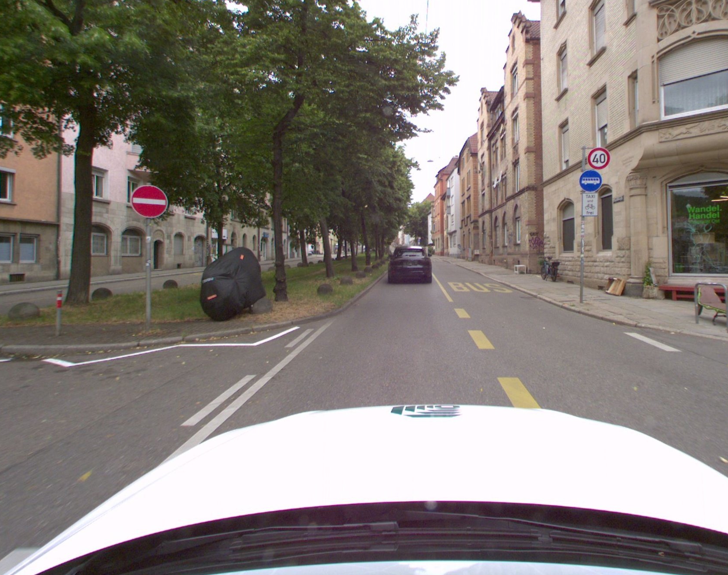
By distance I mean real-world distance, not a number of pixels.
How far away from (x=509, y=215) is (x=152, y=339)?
24.2 metres

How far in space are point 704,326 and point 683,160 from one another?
5561 mm

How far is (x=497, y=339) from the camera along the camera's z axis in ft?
22.5

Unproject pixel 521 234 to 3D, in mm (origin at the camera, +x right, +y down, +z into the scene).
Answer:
(9665, -3130, 24412)

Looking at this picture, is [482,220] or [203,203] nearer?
[203,203]

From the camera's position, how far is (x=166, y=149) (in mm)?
12419

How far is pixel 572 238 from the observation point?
16.9 meters

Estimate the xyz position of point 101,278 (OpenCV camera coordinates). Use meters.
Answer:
(-14.48, -0.66, 26.02)

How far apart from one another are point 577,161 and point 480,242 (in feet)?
79.6

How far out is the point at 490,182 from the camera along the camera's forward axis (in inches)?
1345

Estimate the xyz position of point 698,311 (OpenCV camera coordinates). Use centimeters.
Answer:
(676, 52, 775)

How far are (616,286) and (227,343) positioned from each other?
11.2 meters

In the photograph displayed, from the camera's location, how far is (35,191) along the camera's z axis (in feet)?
73.8

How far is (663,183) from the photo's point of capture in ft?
36.4

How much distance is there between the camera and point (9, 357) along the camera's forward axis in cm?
759

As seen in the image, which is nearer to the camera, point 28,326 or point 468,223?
point 28,326

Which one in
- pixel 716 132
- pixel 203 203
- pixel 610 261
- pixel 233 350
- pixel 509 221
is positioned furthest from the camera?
pixel 509 221

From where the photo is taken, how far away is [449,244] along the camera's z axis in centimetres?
6443

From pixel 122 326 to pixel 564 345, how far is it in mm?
8366

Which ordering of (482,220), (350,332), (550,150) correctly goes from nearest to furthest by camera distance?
(350,332), (550,150), (482,220)

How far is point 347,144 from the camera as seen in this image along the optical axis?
31.2 feet

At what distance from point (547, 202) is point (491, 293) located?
803 cm

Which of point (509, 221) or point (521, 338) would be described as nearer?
point (521, 338)
